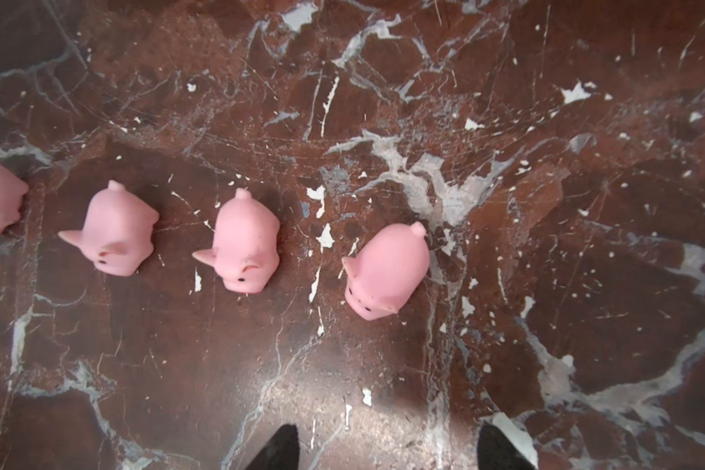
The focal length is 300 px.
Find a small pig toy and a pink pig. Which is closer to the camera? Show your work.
Small pig toy: at (388, 268), depth: about 13.4 cm
Pink pig: at (113, 239), depth: about 16.5 cm
Comparison: 13.4 < 16.5
Closer to the camera: small pig toy
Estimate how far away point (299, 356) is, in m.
0.166
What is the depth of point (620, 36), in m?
0.144
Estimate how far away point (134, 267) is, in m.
0.178
